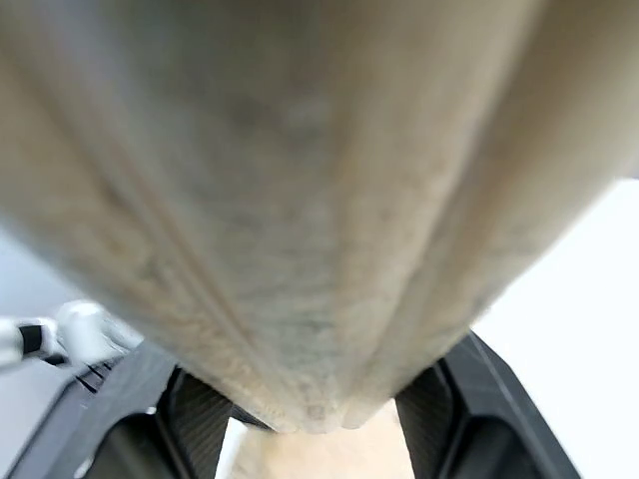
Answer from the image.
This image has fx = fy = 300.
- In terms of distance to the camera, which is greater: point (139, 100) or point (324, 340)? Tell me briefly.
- Point (324, 340) is the farther one.
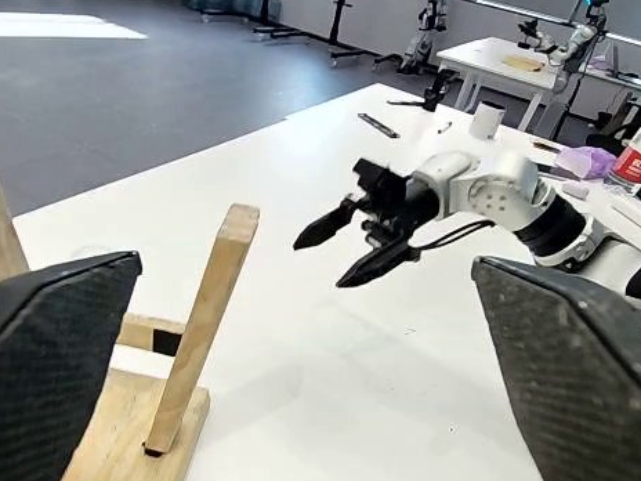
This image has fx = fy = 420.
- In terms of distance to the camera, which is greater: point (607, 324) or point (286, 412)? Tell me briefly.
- Point (286, 412) is the farther one.
